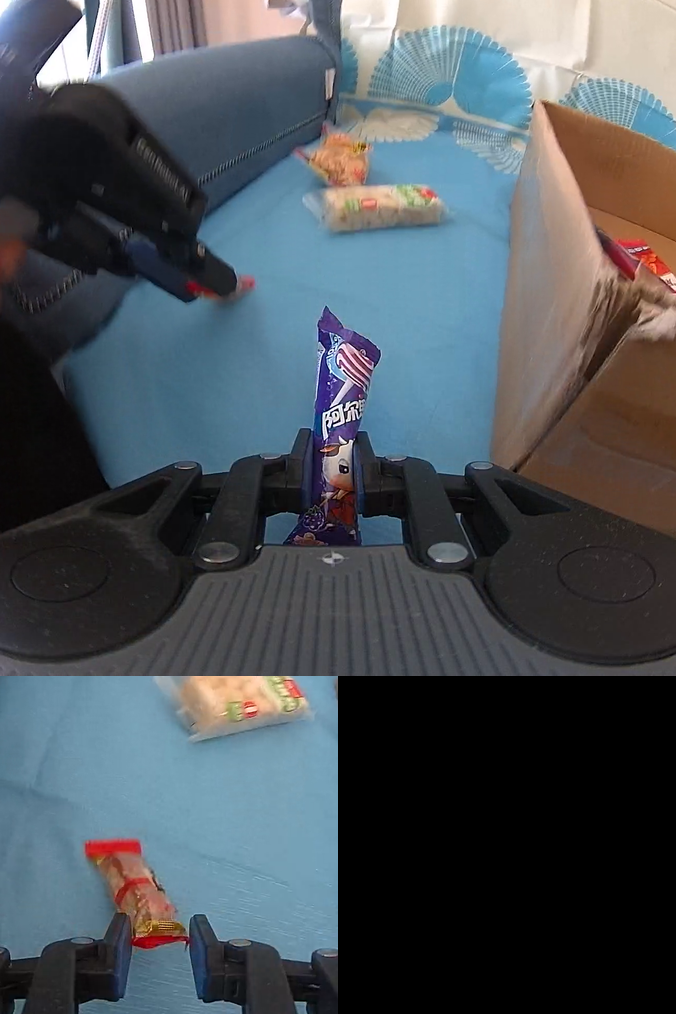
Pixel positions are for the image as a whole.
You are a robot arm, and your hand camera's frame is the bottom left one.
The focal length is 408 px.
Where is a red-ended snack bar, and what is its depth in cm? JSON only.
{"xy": [138, 893], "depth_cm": 16.3}
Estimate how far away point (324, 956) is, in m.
0.092
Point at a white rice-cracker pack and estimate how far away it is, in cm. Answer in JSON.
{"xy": [237, 703], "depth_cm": 25.6}
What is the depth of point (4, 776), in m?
0.203
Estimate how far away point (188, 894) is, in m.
0.219
